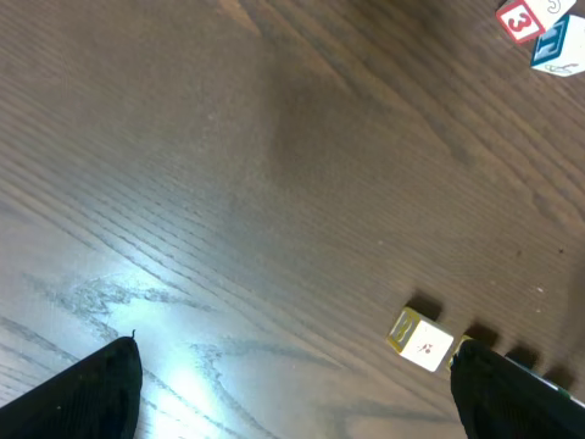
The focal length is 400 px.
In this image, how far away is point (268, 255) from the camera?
28.5 cm

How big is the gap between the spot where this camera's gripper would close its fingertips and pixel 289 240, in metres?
0.19

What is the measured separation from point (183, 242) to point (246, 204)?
0.168 ft

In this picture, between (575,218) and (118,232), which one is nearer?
(118,232)

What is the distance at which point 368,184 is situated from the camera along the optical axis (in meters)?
0.29

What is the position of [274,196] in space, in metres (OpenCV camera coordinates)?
(-0.012, -0.016, 0.281)

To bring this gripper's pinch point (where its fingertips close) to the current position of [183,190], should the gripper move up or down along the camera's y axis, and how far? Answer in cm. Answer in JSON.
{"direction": "up", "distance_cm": 5.4}

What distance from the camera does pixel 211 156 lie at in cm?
27.2

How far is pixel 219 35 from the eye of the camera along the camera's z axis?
0.26 metres

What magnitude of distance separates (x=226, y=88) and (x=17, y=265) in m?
0.18

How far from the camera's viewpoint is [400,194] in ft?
0.96

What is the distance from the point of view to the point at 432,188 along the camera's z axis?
0.30 m

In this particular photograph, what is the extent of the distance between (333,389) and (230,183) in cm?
17.5

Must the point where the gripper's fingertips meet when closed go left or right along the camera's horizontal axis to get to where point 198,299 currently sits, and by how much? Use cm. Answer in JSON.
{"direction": "left", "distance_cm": 6.7}

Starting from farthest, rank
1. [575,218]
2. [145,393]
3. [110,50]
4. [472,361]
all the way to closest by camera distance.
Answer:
[575,218]
[145,393]
[110,50]
[472,361]

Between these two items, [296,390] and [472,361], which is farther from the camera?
[296,390]

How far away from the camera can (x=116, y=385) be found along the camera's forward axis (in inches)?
3.29

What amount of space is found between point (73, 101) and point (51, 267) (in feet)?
0.36

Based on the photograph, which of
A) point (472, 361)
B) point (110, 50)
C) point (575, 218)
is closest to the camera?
point (472, 361)

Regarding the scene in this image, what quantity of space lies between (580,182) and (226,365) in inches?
12.34

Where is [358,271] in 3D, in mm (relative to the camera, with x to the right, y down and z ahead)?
(50, 39, 296)

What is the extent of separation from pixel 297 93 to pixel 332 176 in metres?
0.06

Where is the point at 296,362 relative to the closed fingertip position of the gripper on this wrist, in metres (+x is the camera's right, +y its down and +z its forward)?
(0.003, 0.074, 0.202)

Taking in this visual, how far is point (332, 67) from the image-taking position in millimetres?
276

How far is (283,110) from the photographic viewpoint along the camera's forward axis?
0.28 metres

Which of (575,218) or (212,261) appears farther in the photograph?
(575,218)

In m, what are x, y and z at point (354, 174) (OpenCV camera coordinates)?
(0.045, -0.032, 0.287)
